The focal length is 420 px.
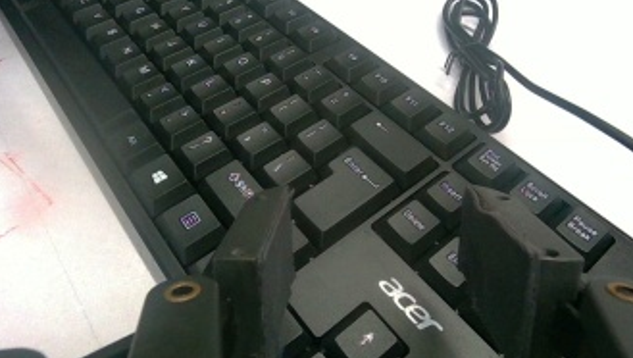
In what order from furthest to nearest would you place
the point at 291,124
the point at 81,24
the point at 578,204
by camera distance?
the point at 81,24, the point at 291,124, the point at 578,204

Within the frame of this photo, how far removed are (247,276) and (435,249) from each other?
0.264ft

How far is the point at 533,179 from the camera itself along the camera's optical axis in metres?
0.146

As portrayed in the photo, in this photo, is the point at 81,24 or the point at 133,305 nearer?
the point at 133,305

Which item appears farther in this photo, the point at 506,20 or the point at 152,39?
the point at 506,20

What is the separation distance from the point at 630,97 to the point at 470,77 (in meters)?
0.087

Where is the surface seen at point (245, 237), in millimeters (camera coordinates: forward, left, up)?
(79, 13, -11)

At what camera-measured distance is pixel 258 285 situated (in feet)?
0.236

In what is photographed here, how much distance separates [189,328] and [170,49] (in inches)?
6.70

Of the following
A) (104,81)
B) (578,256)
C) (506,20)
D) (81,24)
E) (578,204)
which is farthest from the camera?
(506,20)

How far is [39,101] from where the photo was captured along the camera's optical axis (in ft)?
0.700

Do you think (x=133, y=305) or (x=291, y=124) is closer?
(x=133, y=305)

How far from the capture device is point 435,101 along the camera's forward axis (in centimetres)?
17.4

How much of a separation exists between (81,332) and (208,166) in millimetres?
69

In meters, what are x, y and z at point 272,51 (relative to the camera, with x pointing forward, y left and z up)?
(0.198, 0.020, 0.059)

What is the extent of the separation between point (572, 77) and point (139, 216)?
0.224 meters

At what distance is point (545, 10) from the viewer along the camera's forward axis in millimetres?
263

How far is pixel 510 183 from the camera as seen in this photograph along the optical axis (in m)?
0.148

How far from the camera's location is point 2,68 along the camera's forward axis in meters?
0.230

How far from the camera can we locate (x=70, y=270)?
15.5 cm

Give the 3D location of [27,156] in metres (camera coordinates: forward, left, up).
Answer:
(0.190, 0.126, 0.010)

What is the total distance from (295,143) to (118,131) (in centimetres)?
7.1

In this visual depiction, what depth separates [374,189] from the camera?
147mm
